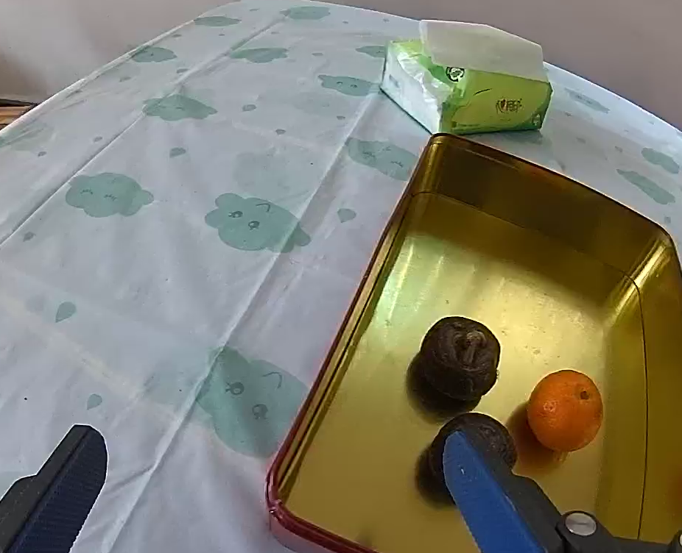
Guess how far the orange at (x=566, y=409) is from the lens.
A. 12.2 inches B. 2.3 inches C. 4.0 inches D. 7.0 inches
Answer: D. 7.0 inches
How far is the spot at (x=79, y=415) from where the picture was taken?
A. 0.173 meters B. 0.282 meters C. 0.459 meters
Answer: A. 0.173 meters
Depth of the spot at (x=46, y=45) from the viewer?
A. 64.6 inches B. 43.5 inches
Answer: B. 43.5 inches
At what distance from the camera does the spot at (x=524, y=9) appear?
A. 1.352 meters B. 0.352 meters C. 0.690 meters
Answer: C. 0.690 meters
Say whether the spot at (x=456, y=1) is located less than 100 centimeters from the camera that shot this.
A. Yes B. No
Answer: A. Yes
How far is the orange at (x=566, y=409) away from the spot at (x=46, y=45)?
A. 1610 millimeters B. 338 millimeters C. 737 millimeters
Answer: A. 1610 millimeters
